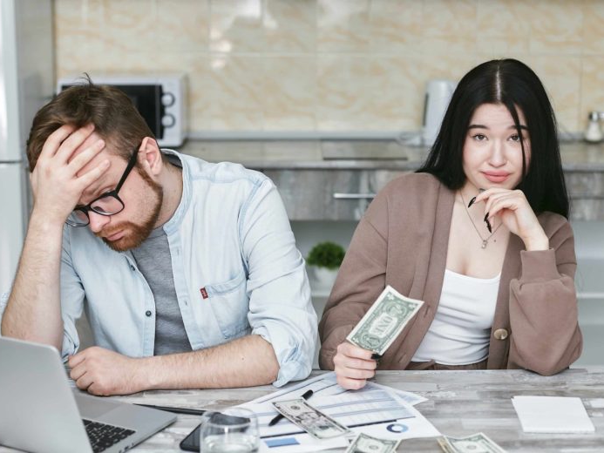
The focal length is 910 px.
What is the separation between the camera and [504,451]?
1.43 metres

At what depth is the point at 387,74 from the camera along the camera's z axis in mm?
4038

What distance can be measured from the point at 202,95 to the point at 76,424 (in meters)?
2.79

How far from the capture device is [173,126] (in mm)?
3746

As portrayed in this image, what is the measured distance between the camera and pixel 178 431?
153 centimetres

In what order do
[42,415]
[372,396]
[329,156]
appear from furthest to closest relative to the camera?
[329,156]
[372,396]
[42,415]

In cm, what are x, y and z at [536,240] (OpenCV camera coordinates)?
(51, 3, 200)

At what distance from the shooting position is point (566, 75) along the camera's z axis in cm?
406

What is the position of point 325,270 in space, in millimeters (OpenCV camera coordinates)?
(96, 180, 3743)

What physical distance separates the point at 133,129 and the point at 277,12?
7.34 ft

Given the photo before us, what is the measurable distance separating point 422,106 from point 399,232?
200 cm

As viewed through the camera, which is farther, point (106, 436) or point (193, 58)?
point (193, 58)

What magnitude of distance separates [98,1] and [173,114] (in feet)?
2.15

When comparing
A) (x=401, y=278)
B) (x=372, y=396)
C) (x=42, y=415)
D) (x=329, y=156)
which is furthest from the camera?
(x=329, y=156)

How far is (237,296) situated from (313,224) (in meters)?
2.06

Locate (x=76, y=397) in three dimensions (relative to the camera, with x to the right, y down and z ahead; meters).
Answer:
(-0.41, 0.31, 1.66)

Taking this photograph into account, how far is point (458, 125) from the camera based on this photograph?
7.08 ft

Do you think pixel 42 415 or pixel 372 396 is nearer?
pixel 42 415

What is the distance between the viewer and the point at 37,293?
1.84 m

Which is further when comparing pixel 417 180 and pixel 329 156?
pixel 329 156

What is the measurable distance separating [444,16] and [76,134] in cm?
256

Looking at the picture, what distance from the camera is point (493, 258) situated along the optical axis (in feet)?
7.19

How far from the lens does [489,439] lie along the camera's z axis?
147cm
